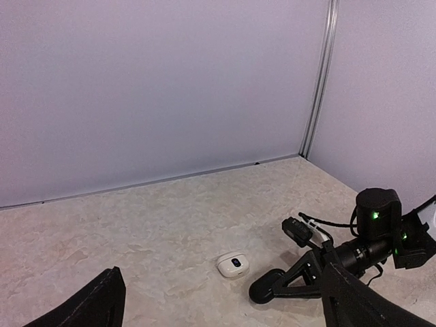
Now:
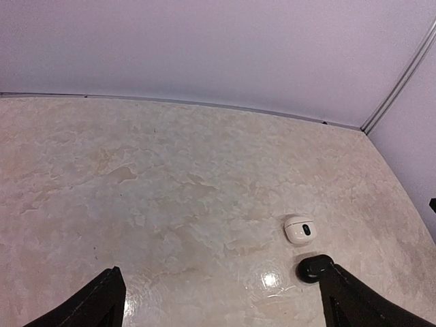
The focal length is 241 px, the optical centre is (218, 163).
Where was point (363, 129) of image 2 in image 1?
[301, 153]
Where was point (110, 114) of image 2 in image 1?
[63, 213]
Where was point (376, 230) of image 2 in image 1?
hidden
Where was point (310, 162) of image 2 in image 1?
[241, 204]
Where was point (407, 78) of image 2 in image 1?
[321, 90]
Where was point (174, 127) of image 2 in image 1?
[113, 211]
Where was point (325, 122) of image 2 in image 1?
[257, 163]
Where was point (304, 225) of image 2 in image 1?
[233, 259]
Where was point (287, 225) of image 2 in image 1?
[218, 264]
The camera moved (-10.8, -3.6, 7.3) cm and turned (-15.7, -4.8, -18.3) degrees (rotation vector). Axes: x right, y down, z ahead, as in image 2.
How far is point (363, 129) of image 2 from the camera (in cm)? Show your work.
Match in image 1: (301, 153)
Lens distortion: too large to triangulate
Depth by eye ≈ 80.9 cm
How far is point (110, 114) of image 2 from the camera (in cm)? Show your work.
Match in image 1: (63, 213)
Lens distortion: too large to triangulate
Depth by eye ≈ 40.9 cm
